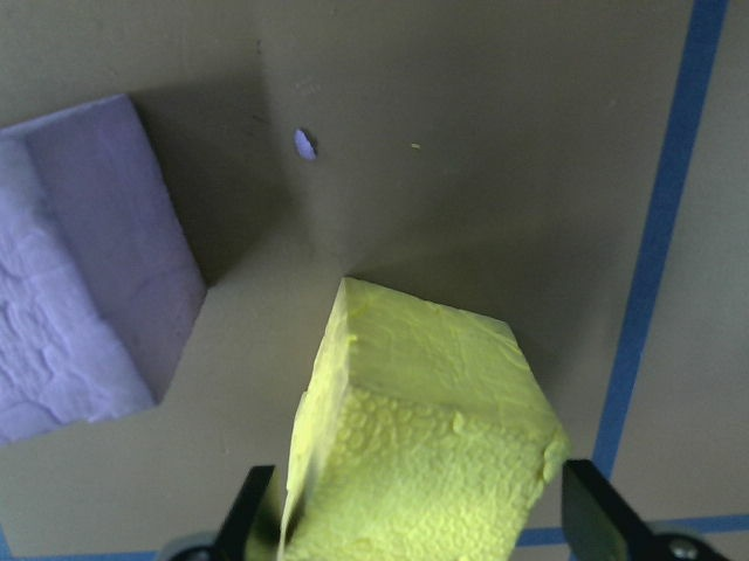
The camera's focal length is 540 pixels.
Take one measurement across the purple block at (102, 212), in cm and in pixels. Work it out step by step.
Real size ≈ 7.5 cm
Opposite edges: (102, 99), (102, 418)
Size in pixels = 418 - 99 = 319 px
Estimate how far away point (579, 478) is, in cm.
13.6
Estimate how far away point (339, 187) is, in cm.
16.2
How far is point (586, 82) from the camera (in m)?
0.155
